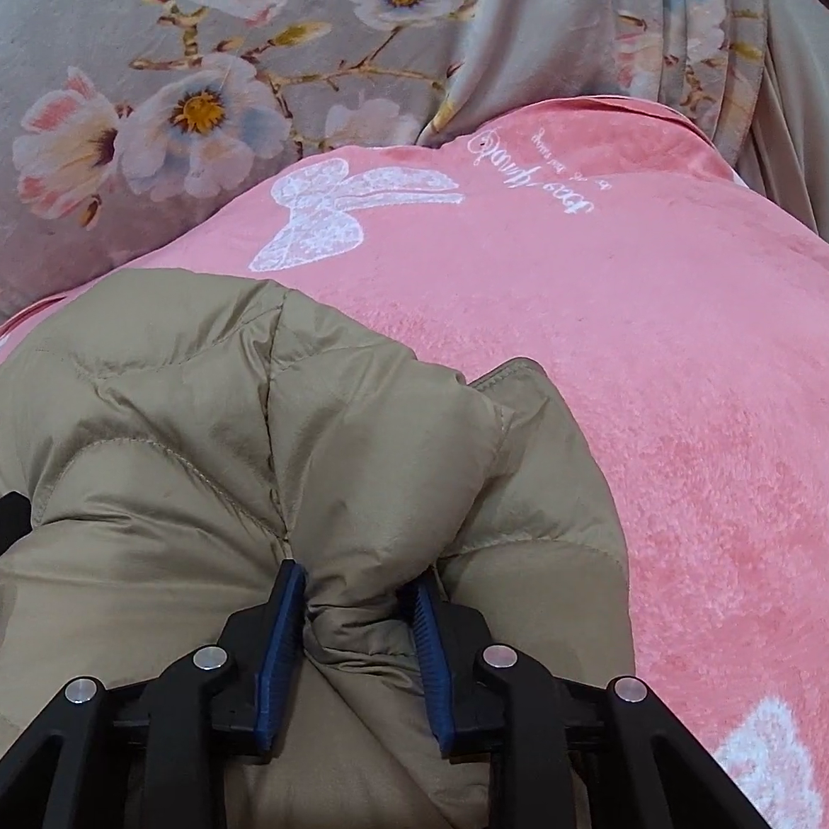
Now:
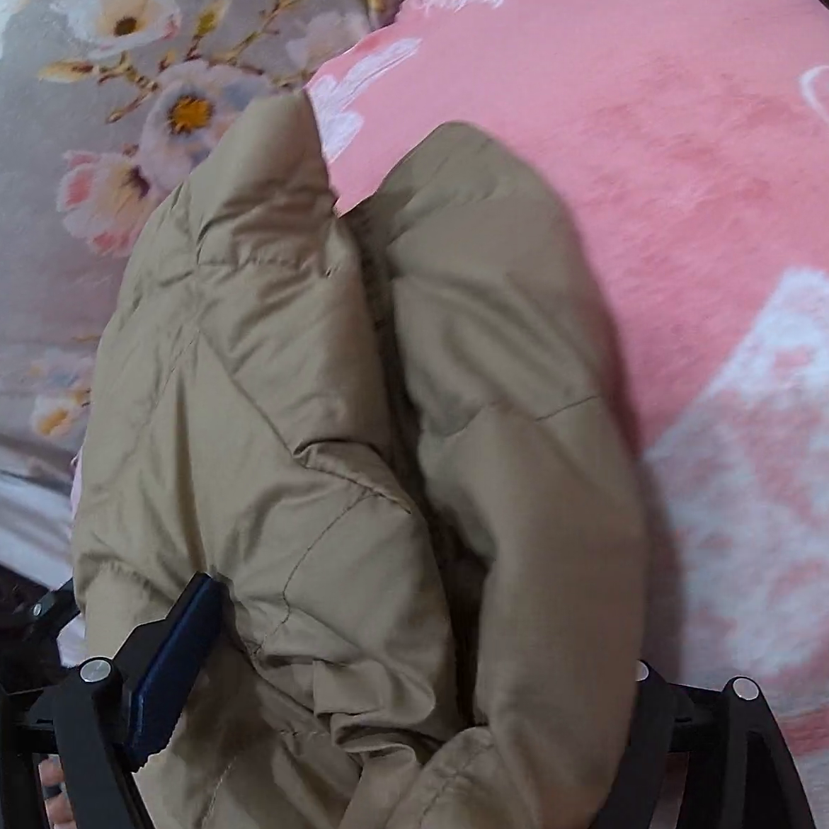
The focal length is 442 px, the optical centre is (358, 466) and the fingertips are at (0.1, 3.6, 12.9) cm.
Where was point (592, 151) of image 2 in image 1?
[648, 490]
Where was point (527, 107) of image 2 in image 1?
[584, 376]
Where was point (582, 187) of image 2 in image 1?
[636, 538]
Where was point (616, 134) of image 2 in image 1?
[674, 481]
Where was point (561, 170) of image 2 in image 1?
[617, 499]
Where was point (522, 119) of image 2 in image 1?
[577, 389]
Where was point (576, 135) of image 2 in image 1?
[635, 455]
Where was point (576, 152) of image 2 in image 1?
[633, 481]
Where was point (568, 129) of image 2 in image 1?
[628, 440]
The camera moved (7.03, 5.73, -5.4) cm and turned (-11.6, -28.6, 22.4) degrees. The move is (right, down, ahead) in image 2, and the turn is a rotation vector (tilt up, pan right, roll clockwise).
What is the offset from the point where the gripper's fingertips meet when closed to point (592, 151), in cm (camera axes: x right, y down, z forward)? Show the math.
Same point in image 1: (648, 490)
Lens distortion: large, but it has little effect on this depth
Without the rotation = (648, 490) rotated by (11.6, 28.6, -22.4) degrees = (1162, 105)
Parallax in x = 1162 - 592 = 570 px
Pixels from centre = 1162 - 358 = 804 px
Depth = (focal length · move right - pixels from centre · move ahead) / parallax = (442 · 7.03 - 804 · (-5.4)) / 570 = (3107.26 - (-4341.6)) / 570 = 7448.86 / 570 = 13.1 cm
Right of the camera ≈ 9.9 cm
Down from the camera ≈ -13.3 cm
Offset = (right, down, depth) - fingertips = (9.9, -13.3, 13.1) - (0.1, 3.6, 12.9) = (9.8, -16.9, 0.2) cm
Between the fingers? no
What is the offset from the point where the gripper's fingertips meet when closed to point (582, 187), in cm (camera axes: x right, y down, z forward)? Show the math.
Same point in image 1: (636, 538)
Lens distortion: large, but it has little effect on this depth
Without the rotation = (636, 538) rotated by (11.6, 28.6, -22.4) degrees = (1146, 204)
Parallax in x = 1146 - 582 = 564 px
Pixels from centre = 1146 - 358 = 788 px
Depth = (focal length · move right - pixels from centre · move ahead) / parallax = (442 · 7.03 - 788 · (-5.4)) / 564 = (3107.26 - (-4255.2)) / 564 = 7362.46 / 564 = 13.1 cm
Right of the camera ≈ 8.8 cm
Down from the camera ≈ -10.9 cm
Offset = (right, down, depth) - fingertips = (8.8, -10.9, 13.1) - (0.1, 3.6, 12.9) = (8.7, -14.5, 0.2) cm
Between the fingers? no
